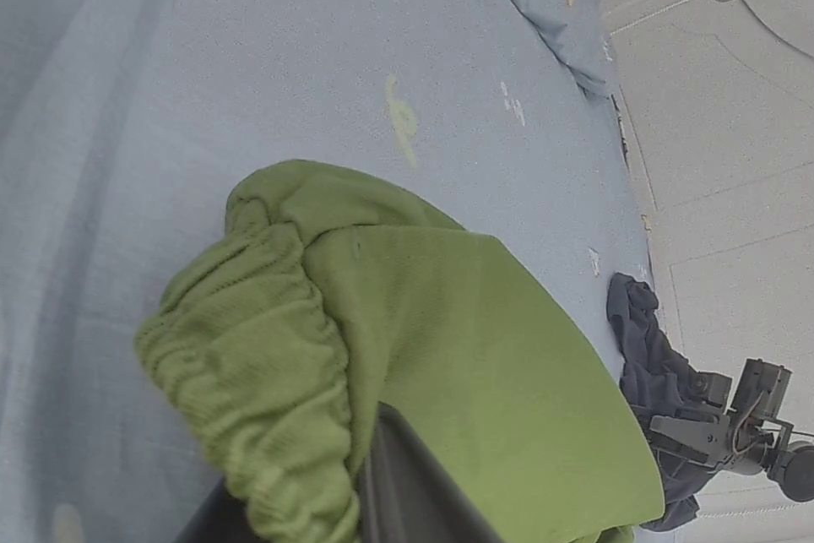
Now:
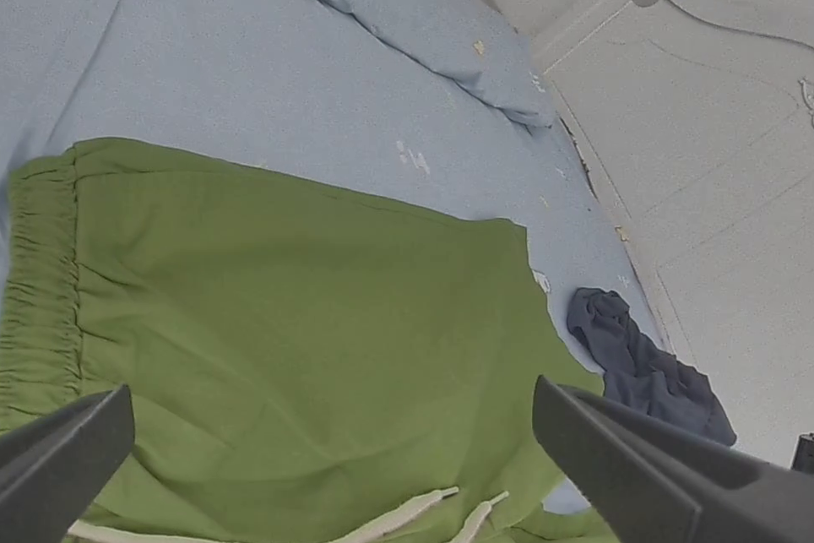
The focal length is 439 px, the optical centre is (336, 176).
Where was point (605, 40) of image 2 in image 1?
[670, 23]
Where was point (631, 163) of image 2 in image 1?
[669, 153]
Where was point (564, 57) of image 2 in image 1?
[623, 29]
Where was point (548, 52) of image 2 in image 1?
[607, 19]
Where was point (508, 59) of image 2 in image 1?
[588, 18]
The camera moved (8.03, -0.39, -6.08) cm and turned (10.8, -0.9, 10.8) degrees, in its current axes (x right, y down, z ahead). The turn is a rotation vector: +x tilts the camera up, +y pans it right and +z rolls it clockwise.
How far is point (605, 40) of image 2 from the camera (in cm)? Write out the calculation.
Match in image 1: (670, 23)
Lens distortion: too large to triangulate
Depth by eye: about 110.2 cm
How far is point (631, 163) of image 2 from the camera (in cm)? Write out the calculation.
Match in image 1: (669, 153)
Lens distortion: too large to triangulate
Depth by eye: about 95.1 cm
